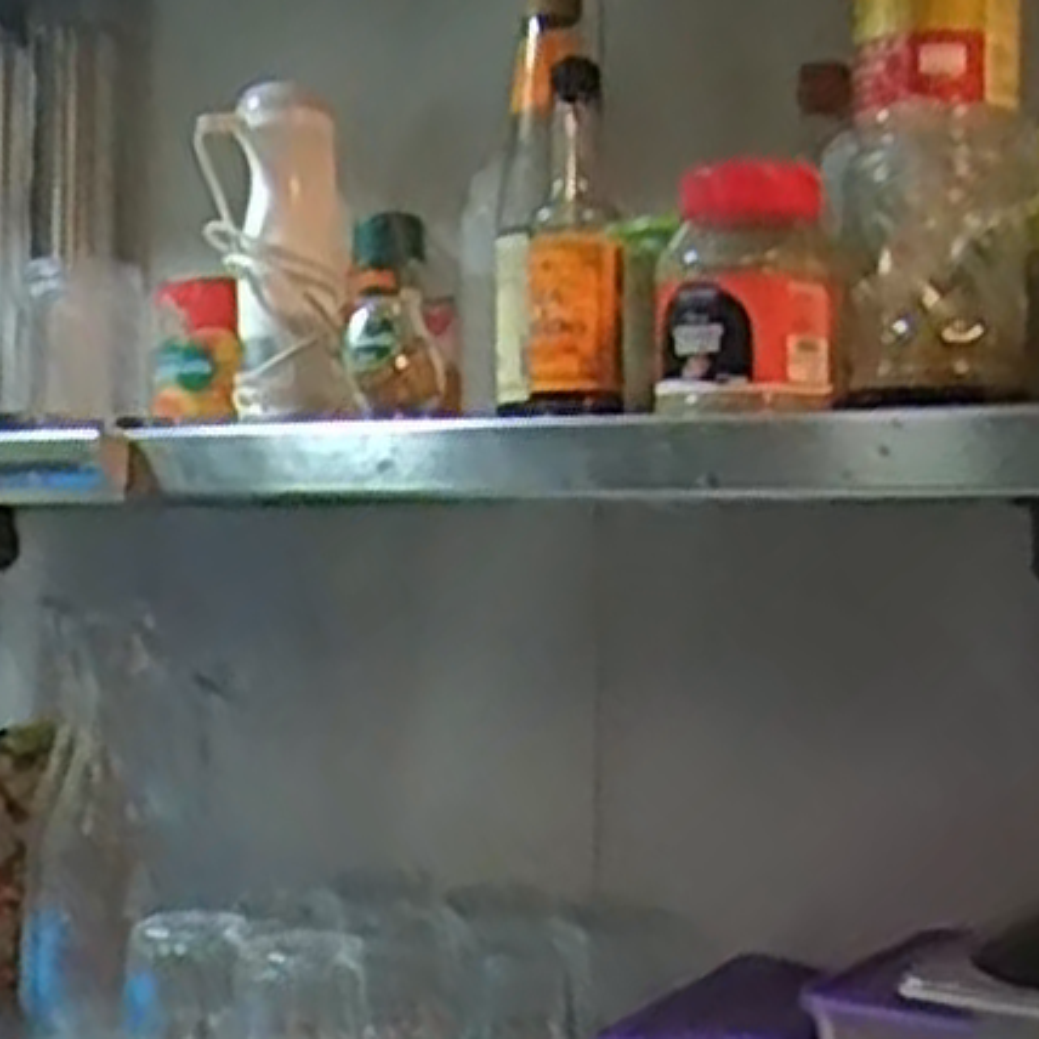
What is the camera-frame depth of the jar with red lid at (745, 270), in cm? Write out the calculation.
Opposite edges: (745, 157), (745, 412)
True size across the view ≈ 11.8 cm
Apparent size = 412 - 157 = 255 px
Focal length ≈ 1820 px
Distance = focal length · true size / apparent size = 1820 · 11.8 / 255 = 84.2 cm
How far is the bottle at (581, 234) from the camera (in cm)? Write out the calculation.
Opposite edges: (574, 55), (574, 414)
True size across the view ≈ 18.2 cm
Apparent size = 414 - 55 = 359 px
Distance = focal length · true size / apparent size = 1820 · 18.2 / 359 = 92.3 cm
